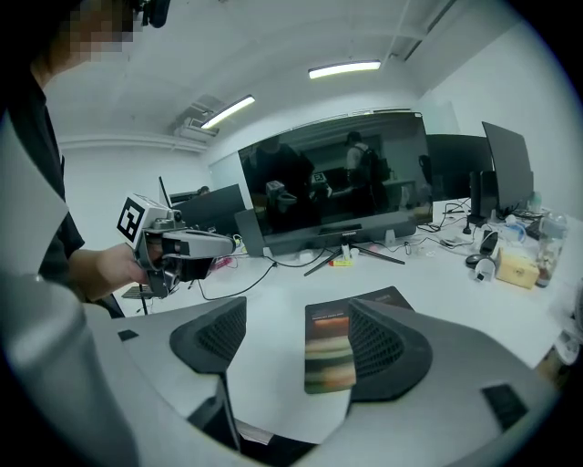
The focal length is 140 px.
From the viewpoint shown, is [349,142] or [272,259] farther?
[272,259]

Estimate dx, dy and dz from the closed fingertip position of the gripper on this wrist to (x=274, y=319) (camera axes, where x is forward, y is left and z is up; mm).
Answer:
(204, 39, -166)

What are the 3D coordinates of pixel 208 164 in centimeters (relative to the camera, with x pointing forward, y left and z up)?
(318.5, 231.5, 185.7)

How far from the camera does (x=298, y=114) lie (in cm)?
232.2

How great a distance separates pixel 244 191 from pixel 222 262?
9.307 ft

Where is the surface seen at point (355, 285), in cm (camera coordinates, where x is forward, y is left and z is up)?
(35.3, -17.7, -15.0)

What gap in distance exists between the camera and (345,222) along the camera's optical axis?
430mm

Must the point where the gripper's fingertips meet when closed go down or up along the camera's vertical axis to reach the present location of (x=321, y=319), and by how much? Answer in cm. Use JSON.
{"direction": "down", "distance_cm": 14.4}

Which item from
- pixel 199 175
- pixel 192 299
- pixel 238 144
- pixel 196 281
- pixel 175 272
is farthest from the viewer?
pixel 199 175

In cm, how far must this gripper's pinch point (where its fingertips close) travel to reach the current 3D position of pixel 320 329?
22.2

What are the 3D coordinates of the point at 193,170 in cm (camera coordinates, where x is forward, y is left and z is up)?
(301.7, 265.1, 166.9)

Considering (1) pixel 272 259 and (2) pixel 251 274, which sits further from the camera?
(1) pixel 272 259

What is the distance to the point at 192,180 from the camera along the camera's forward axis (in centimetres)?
297.9

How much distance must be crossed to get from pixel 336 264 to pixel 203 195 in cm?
109.0

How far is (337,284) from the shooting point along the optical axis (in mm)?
383

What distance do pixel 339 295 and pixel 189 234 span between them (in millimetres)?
360

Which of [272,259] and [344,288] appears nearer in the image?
[344,288]

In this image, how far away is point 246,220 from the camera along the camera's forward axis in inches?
25.08

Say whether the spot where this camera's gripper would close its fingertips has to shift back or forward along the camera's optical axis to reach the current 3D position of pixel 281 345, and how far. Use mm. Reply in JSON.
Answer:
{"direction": "forward", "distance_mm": 132}

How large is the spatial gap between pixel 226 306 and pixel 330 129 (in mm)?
466

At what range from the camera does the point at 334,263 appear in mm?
470

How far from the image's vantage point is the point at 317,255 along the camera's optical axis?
0.56 metres

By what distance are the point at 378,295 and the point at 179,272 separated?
429 millimetres

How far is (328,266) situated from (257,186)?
0.38 meters

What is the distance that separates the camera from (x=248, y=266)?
63.0 centimetres

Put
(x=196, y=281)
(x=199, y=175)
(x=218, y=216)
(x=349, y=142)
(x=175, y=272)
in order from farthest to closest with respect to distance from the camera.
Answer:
1. (x=199, y=175)
2. (x=218, y=216)
3. (x=196, y=281)
4. (x=349, y=142)
5. (x=175, y=272)

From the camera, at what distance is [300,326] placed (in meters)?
0.28
